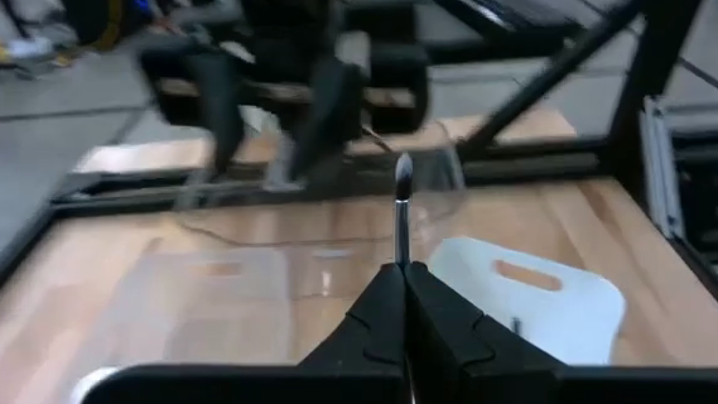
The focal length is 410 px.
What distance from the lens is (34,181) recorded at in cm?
243.4

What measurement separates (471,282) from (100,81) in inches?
162.50

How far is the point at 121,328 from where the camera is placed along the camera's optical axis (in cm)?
40.6

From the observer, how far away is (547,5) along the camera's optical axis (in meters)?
0.769

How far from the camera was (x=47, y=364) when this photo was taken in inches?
15.11

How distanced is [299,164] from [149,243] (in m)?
0.367

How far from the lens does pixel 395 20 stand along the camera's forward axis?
2.444 ft

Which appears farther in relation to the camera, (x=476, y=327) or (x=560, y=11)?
(x=560, y=11)

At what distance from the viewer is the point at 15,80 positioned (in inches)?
147.90

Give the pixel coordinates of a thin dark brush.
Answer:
[401,234]

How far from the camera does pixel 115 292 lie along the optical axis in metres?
0.445

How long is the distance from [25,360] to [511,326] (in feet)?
1.502

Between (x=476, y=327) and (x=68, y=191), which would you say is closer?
(x=476, y=327)

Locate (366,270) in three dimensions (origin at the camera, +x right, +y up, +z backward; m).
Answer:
(0.008, -0.073, -0.434)

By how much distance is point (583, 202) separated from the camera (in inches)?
19.20

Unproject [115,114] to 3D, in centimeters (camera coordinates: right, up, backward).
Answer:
(-181.0, 65.3, -305.8)

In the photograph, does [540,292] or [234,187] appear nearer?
[540,292]

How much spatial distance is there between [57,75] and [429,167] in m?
4.486
